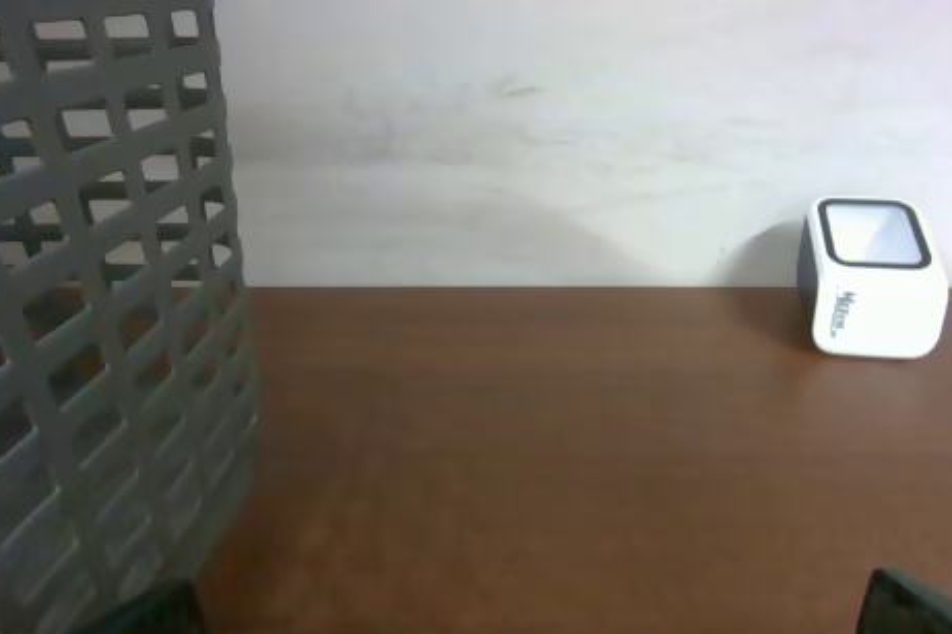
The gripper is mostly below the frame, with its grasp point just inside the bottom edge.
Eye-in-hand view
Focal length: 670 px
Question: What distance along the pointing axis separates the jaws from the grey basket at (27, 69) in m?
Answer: 0.13 meters

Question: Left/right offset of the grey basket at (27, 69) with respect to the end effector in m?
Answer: 0.14 meters left

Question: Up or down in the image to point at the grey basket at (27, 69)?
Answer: up

